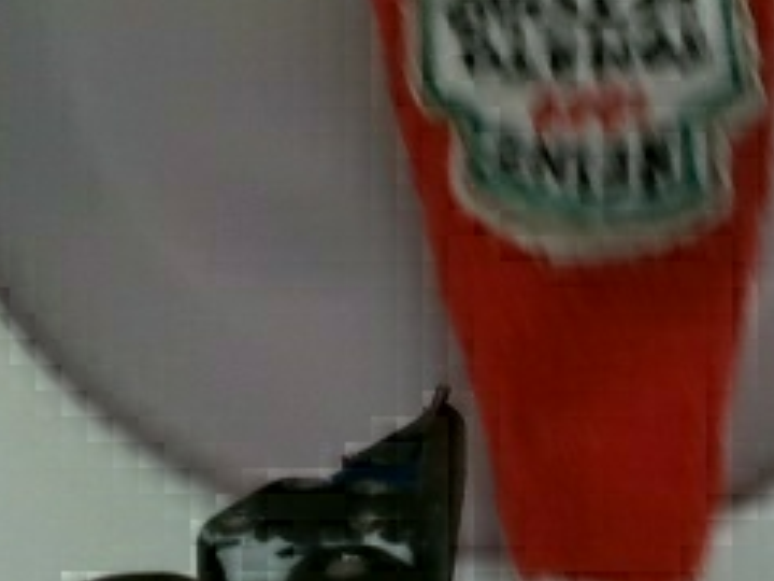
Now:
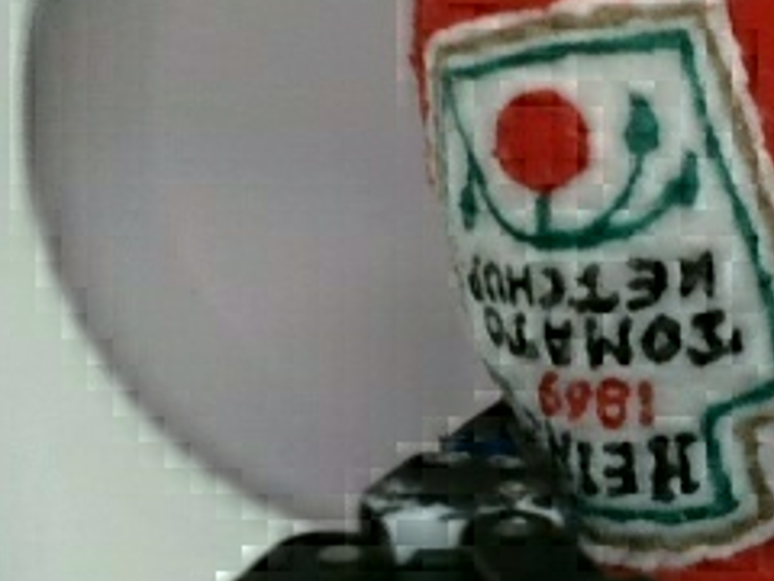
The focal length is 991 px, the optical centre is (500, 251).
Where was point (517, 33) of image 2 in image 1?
out of view
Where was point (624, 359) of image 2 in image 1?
moved
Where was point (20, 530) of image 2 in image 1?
out of view
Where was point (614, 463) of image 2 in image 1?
moved
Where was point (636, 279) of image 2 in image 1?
moved
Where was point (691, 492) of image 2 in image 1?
moved
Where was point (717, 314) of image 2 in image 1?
moved
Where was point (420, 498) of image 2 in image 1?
on the gripper
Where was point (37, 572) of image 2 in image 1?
out of view
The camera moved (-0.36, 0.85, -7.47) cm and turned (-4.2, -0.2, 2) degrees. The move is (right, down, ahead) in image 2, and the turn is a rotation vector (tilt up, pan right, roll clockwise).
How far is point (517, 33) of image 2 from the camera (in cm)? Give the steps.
In image 1: out of view, so can't triangulate
Estimated depth ≈ 10.7 cm
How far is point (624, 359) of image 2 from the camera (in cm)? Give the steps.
In image 1: it moved, so can't triangulate
Estimated depth ≈ 11.5 cm
